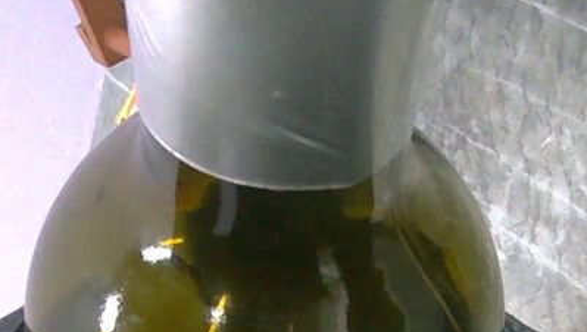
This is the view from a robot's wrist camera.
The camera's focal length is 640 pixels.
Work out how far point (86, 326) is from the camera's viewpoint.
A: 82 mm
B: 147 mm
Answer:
A
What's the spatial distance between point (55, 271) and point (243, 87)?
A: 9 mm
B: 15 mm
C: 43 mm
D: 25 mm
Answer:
C
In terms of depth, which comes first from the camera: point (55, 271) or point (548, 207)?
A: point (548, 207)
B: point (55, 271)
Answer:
B
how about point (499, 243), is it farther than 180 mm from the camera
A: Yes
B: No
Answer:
A
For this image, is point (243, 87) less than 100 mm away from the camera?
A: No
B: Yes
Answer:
B
